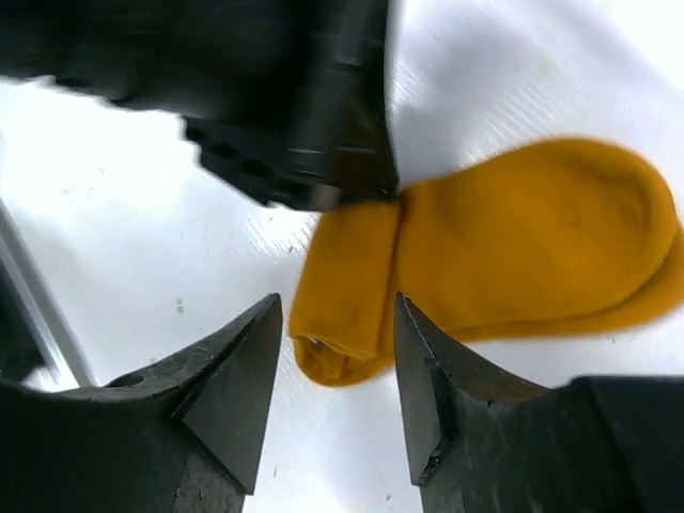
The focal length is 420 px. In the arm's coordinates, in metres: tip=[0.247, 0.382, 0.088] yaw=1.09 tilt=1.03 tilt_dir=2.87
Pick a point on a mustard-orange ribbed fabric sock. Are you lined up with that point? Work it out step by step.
Mustard-orange ribbed fabric sock: pixel (554, 237)
Spot straight below the gripper: (375, 305)
Error right in the image ≈ 0.079 m
Error up in the image ≈ 0.030 m
Image right, in the arm's axes = (cos(yaw), sin(yaw)) = (cos(1.09), sin(1.09)) = (0.462, 0.887)
Image up, in the arm's axes = (-sin(yaw), cos(yaw)) = (-0.887, 0.462)
Move = error right × image right + error up × image up = 0.079 × (0.462, 0.887) + 0.030 × (-0.887, 0.462) = (0.010, 0.084) m
Target = tip + move = (0.247, 0.382) + (0.010, 0.084) = (0.257, 0.466) m
Length of the move = √(0.010² + 0.084²) = 0.085 m
Lined up (within 0.02 m)? 0.085 ≥ 0.02, so no
